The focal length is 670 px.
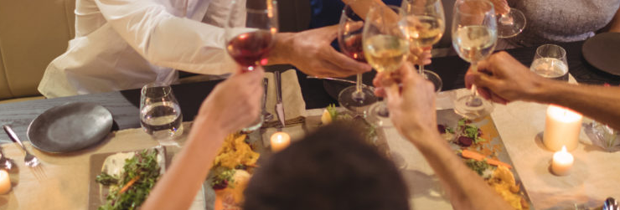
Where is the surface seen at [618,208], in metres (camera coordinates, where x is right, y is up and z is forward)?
(0.62, -0.21, 1.36)

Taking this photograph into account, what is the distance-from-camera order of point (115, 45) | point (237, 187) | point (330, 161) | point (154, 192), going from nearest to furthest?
point (330, 161) → point (154, 192) → point (237, 187) → point (115, 45)

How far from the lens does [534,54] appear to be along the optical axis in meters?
1.85

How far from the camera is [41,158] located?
163cm

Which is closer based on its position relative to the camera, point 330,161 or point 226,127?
point 330,161

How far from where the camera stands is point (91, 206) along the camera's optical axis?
1460 mm

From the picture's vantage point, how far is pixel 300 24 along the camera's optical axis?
10.2 ft

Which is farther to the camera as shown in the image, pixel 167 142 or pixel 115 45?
pixel 115 45

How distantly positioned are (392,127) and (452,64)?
0.39m

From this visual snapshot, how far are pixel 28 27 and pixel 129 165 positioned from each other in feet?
5.27

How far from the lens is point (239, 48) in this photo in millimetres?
1327

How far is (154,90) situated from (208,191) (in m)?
0.31

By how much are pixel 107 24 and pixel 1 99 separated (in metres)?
1.21

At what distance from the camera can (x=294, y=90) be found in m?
1.78

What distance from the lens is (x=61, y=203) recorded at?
1.49 metres

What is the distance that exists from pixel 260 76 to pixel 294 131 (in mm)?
417

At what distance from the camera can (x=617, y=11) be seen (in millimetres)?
2470

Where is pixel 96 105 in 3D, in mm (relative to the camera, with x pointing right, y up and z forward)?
(-570, 0, 1788)

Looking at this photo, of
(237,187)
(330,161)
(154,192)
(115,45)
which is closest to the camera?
(330,161)

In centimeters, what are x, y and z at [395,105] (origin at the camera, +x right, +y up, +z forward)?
(16, 0, 127)

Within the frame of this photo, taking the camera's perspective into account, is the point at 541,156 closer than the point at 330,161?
No

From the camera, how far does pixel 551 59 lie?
1804mm

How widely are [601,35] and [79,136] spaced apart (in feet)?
4.99
